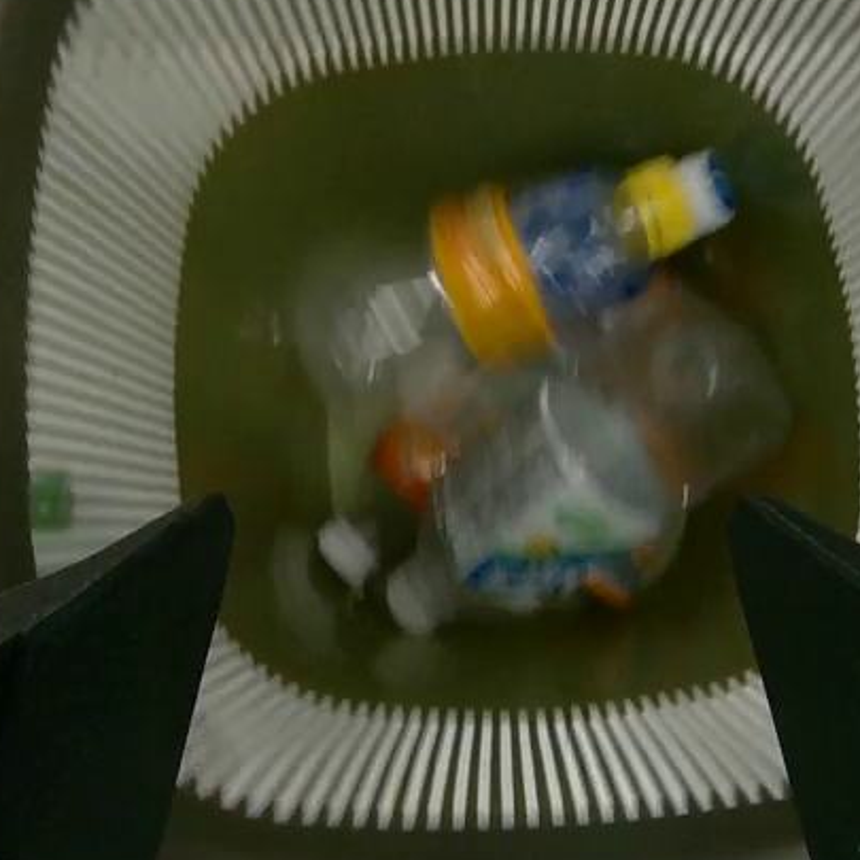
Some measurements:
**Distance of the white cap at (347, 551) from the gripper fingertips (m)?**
0.236m.

